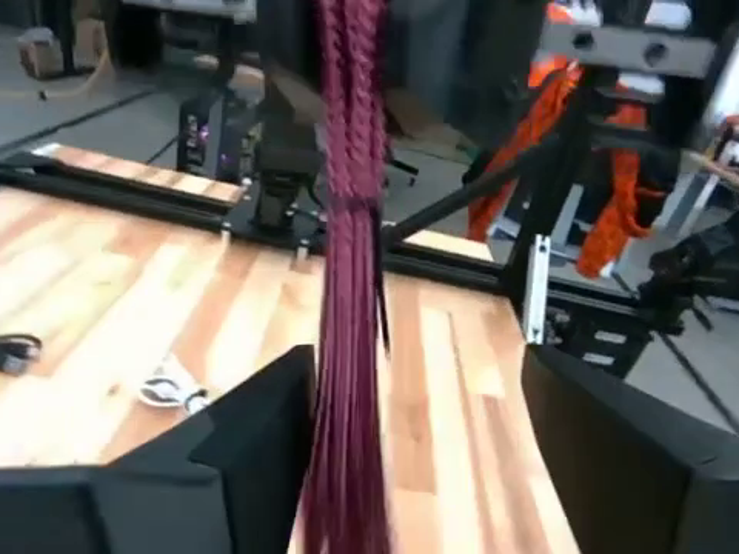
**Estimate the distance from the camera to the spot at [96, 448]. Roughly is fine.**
37 centimetres

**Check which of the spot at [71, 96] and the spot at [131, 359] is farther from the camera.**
The spot at [71, 96]

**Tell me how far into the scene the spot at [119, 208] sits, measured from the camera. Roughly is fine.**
68 centimetres

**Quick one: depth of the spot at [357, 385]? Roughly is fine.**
9 centimetres

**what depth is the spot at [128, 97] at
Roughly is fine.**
387 centimetres

